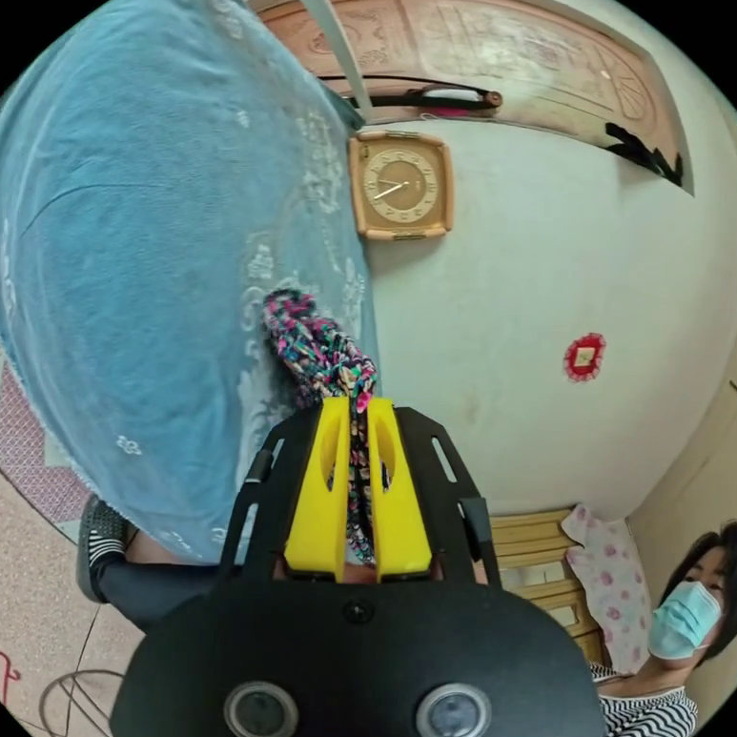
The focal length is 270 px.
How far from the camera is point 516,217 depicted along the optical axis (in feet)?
3.860

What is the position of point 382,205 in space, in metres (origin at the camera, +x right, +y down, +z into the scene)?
(0.069, -0.749, 1.121)

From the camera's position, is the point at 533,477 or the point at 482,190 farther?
the point at 533,477

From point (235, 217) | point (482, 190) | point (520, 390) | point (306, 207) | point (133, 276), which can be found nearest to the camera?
point (133, 276)

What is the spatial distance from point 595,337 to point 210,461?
6.517 ft

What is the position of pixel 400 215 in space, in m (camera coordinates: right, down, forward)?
(0.153, -0.717, 1.160)

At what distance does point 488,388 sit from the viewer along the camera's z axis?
1.654 meters

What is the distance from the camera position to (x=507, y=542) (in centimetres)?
201.8

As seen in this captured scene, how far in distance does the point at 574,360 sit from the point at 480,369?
25.84 inches

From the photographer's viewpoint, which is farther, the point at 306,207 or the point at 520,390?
the point at 520,390

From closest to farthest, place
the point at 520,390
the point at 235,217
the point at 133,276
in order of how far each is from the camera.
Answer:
the point at 133,276 → the point at 235,217 → the point at 520,390

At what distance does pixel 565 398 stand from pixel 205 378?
204.2cm

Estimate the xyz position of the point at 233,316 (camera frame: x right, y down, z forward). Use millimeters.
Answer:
(-168, -70, 309)

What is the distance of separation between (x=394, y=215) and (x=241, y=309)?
1077 mm

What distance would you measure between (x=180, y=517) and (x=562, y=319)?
6.103ft

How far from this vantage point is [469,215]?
48.01 inches

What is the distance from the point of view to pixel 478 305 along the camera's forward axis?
142.9 cm

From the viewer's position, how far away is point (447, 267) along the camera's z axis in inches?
53.64

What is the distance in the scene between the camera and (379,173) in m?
1.041

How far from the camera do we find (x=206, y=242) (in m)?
0.254

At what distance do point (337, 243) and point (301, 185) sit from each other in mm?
314

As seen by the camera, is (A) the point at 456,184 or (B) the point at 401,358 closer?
(A) the point at 456,184

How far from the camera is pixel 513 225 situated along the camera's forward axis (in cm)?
119.9
